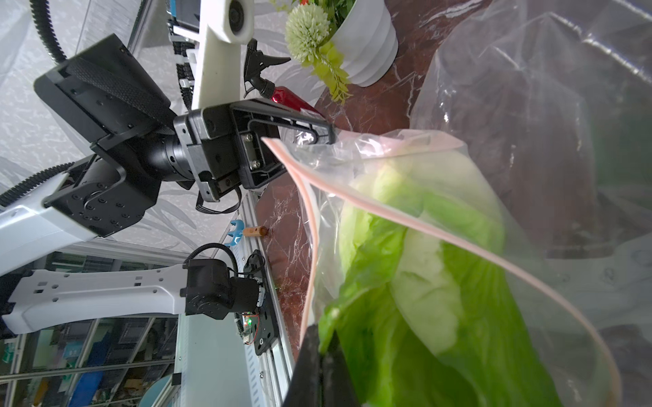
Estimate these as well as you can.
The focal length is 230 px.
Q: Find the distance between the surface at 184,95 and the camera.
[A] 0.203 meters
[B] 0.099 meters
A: A
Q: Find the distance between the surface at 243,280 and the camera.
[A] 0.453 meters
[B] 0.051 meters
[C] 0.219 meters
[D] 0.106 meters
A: A
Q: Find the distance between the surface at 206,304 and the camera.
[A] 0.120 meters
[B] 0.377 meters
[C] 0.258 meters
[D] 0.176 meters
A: B
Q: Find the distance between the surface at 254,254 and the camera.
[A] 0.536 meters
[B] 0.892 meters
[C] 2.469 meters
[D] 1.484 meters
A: A
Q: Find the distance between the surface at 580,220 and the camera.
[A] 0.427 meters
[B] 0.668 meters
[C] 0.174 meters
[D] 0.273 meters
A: C
